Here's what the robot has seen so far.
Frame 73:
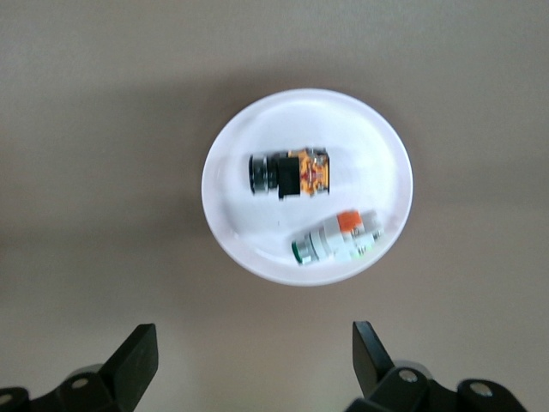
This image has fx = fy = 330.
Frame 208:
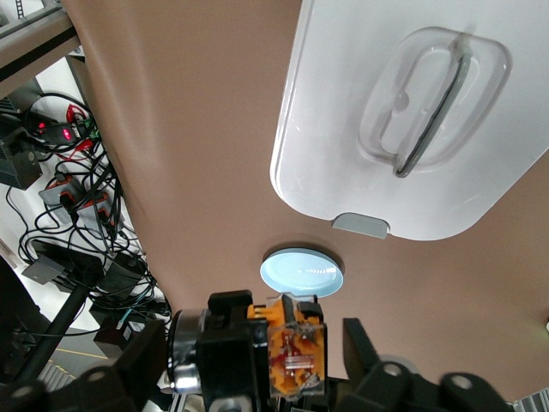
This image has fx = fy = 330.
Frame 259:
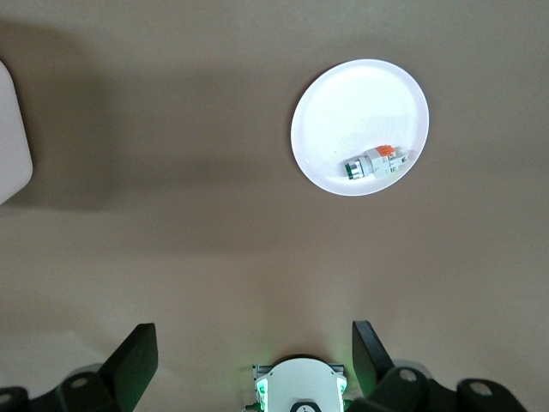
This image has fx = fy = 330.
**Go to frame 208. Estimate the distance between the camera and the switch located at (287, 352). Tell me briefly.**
Depth: 14.5 centimeters.

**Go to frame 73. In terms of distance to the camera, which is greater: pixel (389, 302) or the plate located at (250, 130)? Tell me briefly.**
I think pixel (389, 302).

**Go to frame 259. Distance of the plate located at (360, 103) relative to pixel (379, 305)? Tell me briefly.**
My estimate is 37.1 centimeters.

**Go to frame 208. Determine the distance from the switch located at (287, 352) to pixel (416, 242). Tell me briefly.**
Roughly 55.2 centimeters.

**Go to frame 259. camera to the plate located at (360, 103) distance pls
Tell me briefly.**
It's roughly 43.9 centimeters from the lens.

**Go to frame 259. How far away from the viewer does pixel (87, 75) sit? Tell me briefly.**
That's 42.3 centimeters.

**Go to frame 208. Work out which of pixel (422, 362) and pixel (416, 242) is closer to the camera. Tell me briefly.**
pixel (416, 242)

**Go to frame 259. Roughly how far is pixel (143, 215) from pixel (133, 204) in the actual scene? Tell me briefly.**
Estimated: 2.3 centimeters.

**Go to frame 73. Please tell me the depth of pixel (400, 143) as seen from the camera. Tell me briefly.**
Approximately 27.4 centimeters.

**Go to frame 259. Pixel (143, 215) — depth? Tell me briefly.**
It's roughly 51.8 centimeters from the lens.

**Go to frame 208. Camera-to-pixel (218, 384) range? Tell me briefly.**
I'd estimate 13.5 centimeters.

